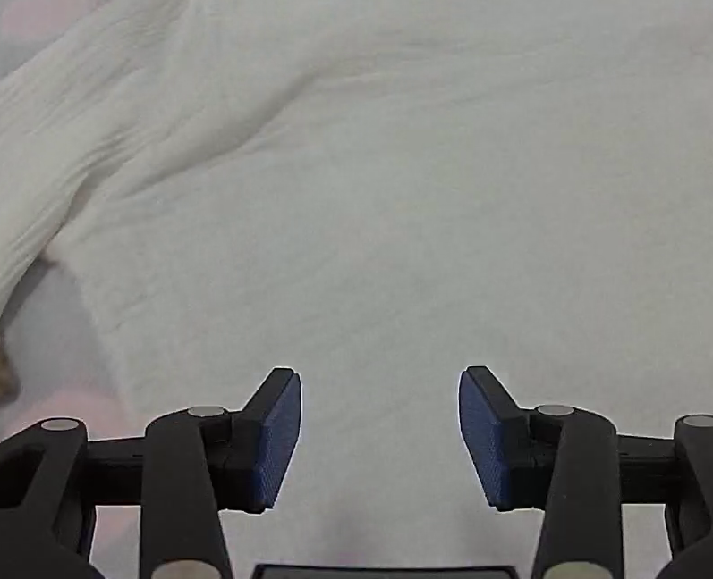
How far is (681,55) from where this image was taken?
0.38 metres

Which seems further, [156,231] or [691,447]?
[156,231]

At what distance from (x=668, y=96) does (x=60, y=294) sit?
1.169ft

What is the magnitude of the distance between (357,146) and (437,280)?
88 millimetres

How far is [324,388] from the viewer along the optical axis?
27.5cm

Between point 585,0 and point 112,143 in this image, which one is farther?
point 585,0

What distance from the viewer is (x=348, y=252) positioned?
305 mm

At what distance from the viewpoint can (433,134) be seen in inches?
13.45

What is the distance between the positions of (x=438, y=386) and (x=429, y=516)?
0.176 feet

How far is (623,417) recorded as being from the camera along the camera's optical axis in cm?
26.5

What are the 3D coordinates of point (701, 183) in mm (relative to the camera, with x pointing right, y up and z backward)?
(190, 55, -330)

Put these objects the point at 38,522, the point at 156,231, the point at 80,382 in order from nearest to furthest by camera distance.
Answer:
the point at 38,522
the point at 80,382
the point at 156,231

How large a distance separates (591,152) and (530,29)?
10.2cm

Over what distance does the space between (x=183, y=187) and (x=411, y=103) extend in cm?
13.0

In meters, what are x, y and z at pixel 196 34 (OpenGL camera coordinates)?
(-0.095, 0.147, -0.361)

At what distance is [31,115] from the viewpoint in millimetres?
306

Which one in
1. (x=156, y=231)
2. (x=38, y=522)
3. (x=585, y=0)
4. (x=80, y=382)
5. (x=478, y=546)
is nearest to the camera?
(x=38, y=522)

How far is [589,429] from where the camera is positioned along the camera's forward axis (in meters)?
0.10

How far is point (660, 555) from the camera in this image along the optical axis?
0.755ft

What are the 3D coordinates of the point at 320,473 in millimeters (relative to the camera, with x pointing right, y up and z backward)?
(-14, -73, -259)

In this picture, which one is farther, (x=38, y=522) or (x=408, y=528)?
(x=408, y=528)

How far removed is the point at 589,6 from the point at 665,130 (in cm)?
11.3

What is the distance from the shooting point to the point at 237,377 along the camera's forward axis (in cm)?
27.6
